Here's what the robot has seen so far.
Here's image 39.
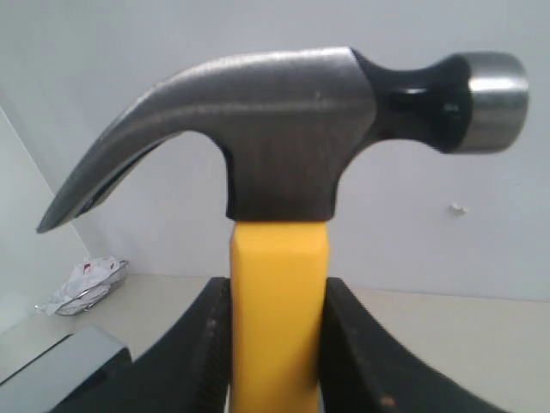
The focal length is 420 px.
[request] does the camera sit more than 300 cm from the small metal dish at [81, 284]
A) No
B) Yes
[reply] A)
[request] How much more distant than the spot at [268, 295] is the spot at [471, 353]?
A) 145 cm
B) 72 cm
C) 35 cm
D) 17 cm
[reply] C)
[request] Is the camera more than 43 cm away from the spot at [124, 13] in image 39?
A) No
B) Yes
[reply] B)
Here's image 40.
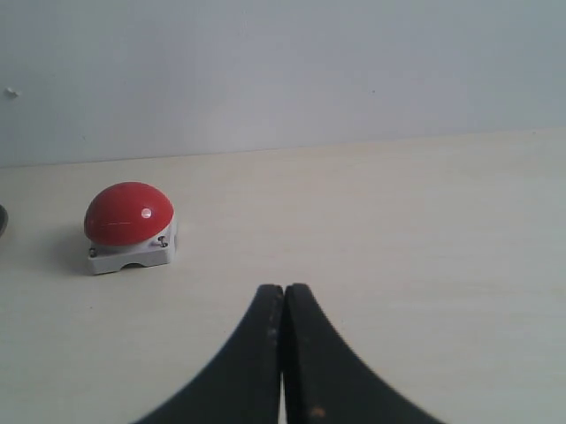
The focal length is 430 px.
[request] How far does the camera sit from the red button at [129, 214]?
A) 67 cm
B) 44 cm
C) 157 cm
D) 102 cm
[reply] B)
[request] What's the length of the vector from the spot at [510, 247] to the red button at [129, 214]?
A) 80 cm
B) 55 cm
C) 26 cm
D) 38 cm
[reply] D)
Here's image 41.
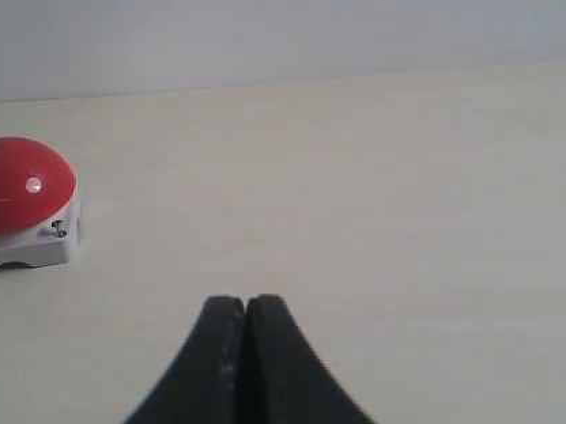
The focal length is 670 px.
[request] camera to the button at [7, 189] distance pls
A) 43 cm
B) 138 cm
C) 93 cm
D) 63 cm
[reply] A)
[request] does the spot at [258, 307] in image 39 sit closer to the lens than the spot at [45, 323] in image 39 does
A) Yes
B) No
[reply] A)
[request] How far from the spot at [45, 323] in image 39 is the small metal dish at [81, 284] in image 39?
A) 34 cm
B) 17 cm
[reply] B)
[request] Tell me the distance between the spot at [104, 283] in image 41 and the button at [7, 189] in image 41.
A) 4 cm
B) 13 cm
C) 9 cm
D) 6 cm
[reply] C)
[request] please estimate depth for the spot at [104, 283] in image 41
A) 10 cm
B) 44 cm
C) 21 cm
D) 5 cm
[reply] B)
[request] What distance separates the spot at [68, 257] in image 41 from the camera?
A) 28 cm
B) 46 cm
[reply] B)
